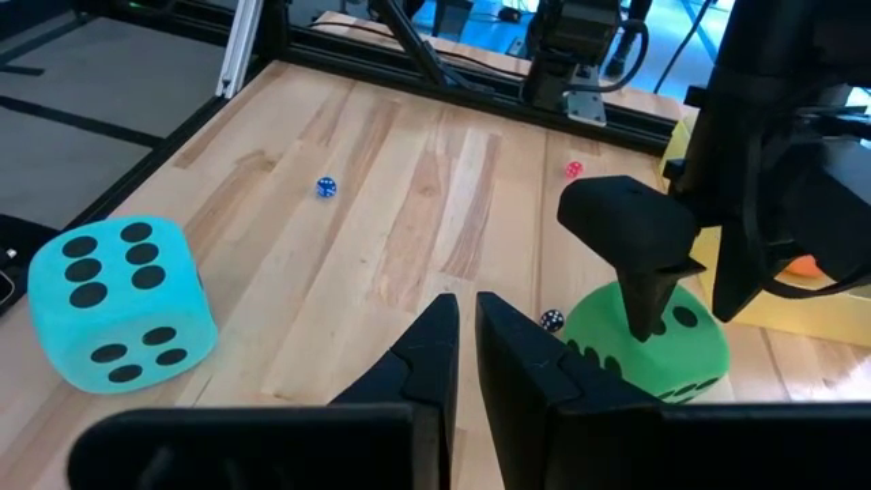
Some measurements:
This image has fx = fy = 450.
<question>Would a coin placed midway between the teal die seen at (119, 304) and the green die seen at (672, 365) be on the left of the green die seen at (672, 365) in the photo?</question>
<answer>Yes.</answer>
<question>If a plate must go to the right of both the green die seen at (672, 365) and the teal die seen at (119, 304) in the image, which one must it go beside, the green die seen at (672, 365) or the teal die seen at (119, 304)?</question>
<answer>The green die.</answer>
